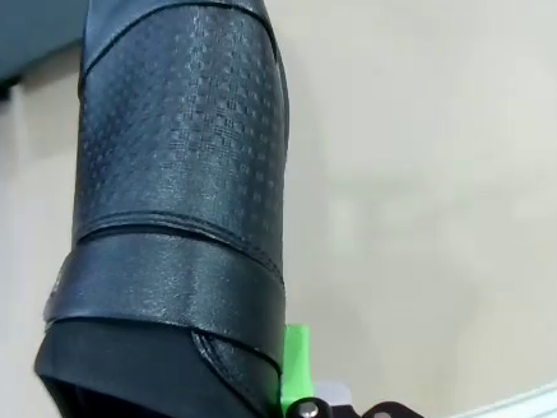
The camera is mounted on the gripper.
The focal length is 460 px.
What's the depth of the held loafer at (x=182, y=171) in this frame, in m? about 0.113 m
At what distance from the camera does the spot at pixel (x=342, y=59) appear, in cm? about 35.9 cm
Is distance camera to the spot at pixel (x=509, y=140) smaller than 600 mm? yep
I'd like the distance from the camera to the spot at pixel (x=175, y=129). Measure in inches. about 4.6 in
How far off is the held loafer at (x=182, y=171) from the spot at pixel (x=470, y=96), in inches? about 12.1 in
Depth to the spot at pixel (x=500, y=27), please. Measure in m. about 0.345 m
